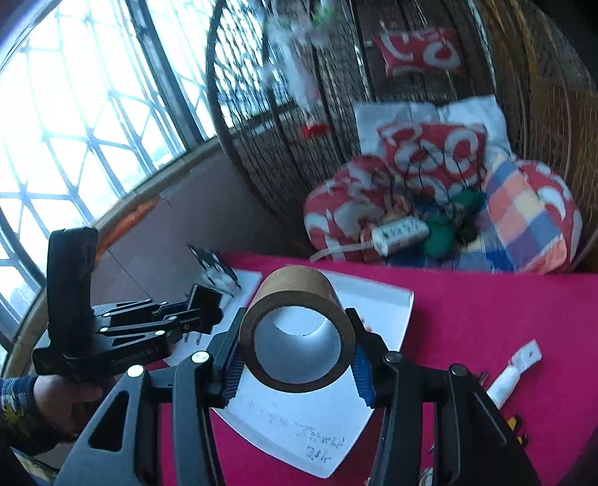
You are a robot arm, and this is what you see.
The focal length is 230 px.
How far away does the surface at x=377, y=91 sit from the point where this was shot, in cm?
66.2
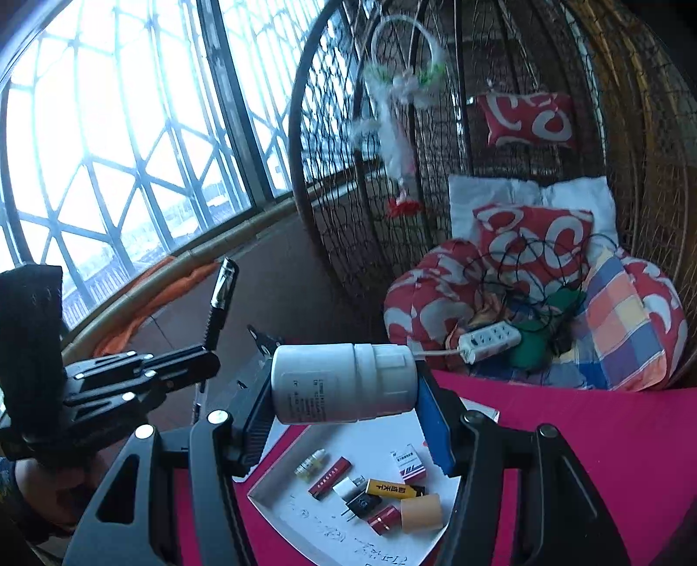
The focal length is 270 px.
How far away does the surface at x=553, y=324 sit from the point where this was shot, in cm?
43.7
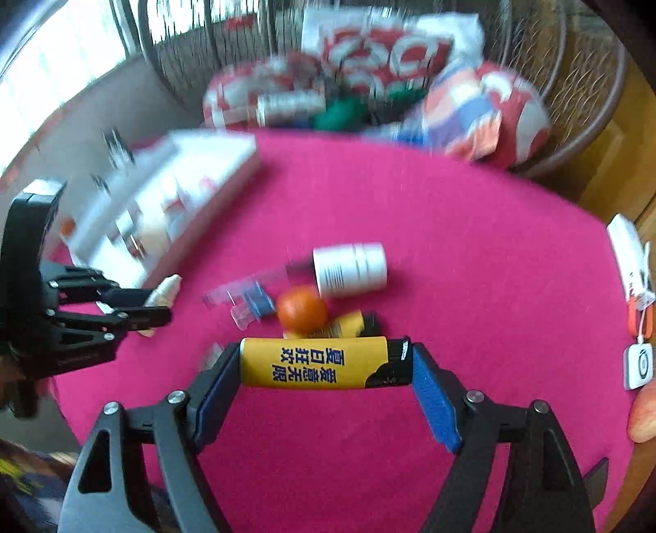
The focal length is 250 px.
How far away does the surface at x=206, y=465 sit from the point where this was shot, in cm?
15.9
